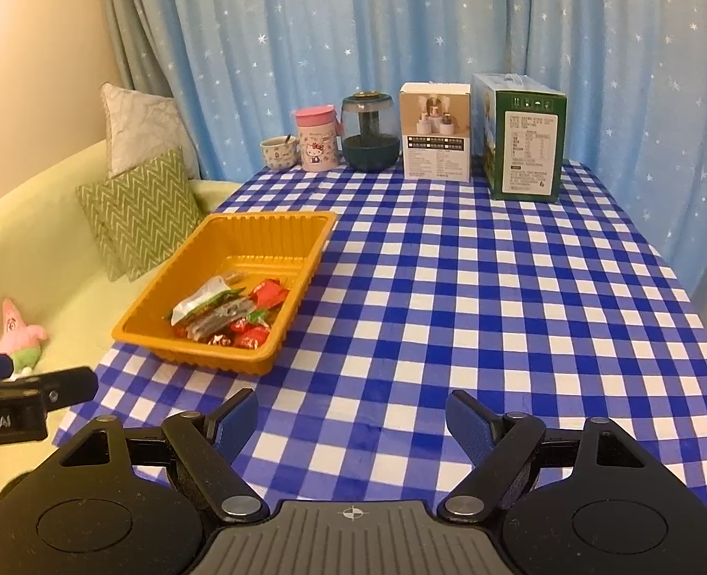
Input: What's the depth of pixel (112, 161) in this frame in centimetres?
Output: 111.0
Input: How far away does pixel (454, 162) sit from the point where this was shot in centimetres?
Output: 69.2
Input: Does pixel (642, 98) fall at a range of less than 50 centimetres from the camera?
Output: No
Input: depth check: pixel (410, 281) vs pixel (443, 183), which is farther
Output: pixel (443, 183)
Input: Which is closer to the camera if you compare pixel (135, 170) and pixel (205, 305)?
Output: pixel (205, 305)
